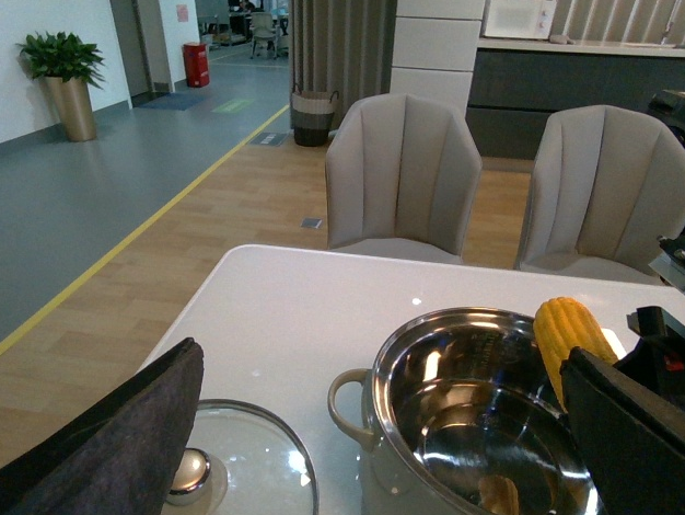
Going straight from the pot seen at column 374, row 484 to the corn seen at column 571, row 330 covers 20.6 centimetres.
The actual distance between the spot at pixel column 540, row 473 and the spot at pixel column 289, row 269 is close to 52.4 centimetres.
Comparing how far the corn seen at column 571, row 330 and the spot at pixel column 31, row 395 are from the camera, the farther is the spot at pixel column 31, row 395.
